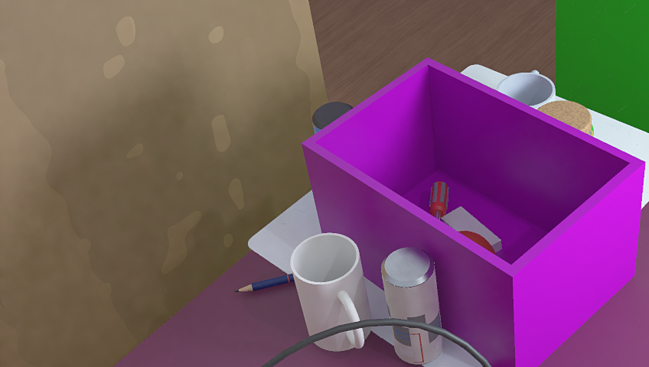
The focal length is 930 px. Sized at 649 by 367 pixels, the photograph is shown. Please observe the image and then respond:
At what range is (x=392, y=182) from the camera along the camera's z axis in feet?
3.791

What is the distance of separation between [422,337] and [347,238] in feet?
0.430

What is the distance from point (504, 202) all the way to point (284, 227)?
0.906 ft

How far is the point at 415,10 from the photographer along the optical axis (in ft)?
9.677

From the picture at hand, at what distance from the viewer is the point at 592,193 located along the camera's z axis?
99.6cm

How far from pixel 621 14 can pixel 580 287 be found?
63.4 centimetres

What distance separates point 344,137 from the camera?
1.057 metres

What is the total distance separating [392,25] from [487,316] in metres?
2.083

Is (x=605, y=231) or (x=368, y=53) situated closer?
(x=605, y=231)

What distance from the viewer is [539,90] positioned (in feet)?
3.942

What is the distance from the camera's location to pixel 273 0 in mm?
1517

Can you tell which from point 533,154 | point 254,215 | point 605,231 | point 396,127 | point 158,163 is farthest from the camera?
point 254,215

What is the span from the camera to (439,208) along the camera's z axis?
1111 millimetres

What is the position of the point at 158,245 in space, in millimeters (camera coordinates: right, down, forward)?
(-274, 103, 1542)

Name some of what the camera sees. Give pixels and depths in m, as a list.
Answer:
- screwdriver (438, 199): 1.119 m
- mug (332, 295): 0.961 m

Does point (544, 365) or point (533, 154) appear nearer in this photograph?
point (544, 365)

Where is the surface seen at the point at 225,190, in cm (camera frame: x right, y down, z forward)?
(-17.1, 1.3, 161.0)

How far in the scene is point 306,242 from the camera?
99.9 centimetres
